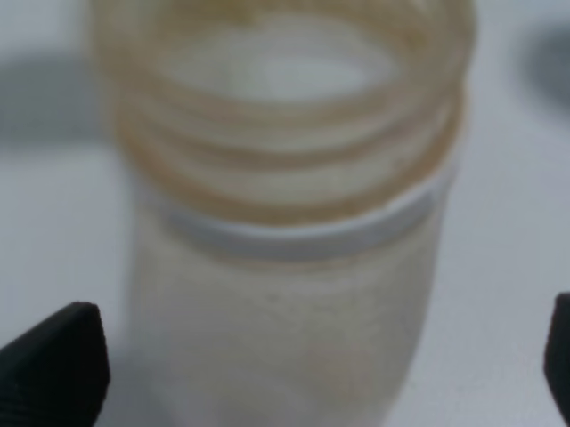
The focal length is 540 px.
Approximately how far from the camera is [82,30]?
0.216 m

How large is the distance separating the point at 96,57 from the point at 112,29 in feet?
0.065

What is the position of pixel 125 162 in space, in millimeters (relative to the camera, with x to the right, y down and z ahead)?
(-51, -16, 176)

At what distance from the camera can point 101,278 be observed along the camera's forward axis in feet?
0.476

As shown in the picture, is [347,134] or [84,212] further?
[347,134]

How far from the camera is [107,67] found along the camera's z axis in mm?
204

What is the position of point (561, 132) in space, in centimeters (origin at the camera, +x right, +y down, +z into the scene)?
(10.3, -2.9, 20.3)

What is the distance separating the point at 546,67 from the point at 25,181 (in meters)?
0.203

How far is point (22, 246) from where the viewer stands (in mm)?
151

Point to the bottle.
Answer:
(285,223)

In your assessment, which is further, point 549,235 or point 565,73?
point 565,73

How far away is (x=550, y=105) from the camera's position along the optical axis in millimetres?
212

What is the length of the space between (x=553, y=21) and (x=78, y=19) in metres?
0.204

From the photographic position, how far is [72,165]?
0.170 metres

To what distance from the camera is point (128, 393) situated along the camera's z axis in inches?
5.46

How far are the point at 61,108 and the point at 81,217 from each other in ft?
0.166

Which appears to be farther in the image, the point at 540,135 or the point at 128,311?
the point at 540,135

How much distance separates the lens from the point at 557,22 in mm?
243
